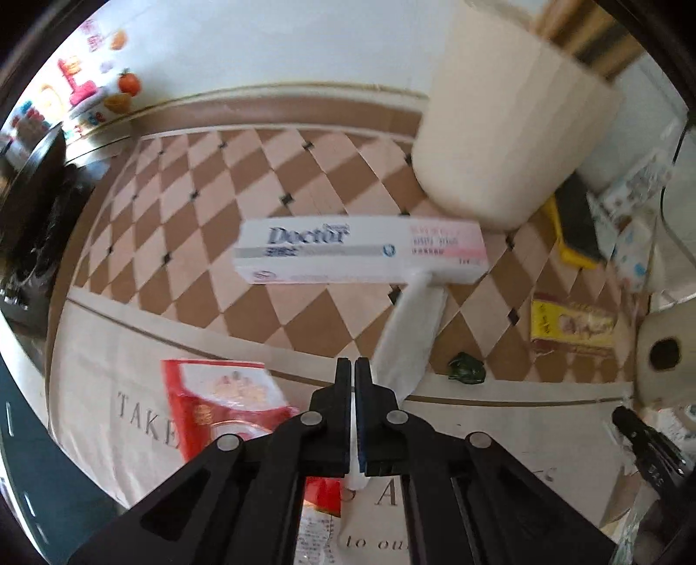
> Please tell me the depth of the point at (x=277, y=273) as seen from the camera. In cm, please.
About 23 cm
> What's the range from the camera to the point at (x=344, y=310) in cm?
About 24 cm
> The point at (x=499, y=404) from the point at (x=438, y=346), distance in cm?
About 9 cm
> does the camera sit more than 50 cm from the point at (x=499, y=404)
No
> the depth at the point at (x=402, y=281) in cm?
About 24 cm
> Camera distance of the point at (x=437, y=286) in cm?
About 24 cm
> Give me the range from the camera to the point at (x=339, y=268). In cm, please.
About 23 cm
